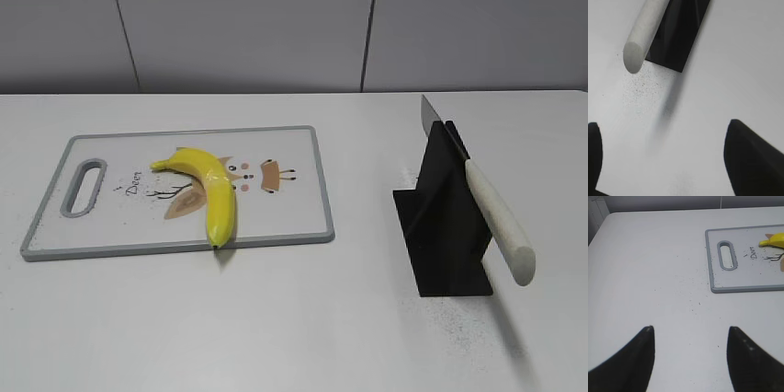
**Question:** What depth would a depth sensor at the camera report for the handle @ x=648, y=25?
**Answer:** 20.7 cm

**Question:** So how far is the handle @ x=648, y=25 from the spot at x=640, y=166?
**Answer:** 18.8 cm

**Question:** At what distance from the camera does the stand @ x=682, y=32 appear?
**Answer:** 36.9 cm

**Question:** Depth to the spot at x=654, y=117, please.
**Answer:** 33.6 cm

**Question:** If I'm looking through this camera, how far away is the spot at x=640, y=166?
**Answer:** 31.7 cm

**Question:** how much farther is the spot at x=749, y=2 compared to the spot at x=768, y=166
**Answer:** 31.6 cm

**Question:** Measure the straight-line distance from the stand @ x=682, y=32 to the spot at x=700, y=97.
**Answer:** 10.1 cm

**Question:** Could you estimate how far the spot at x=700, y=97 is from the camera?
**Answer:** 35.1 cm

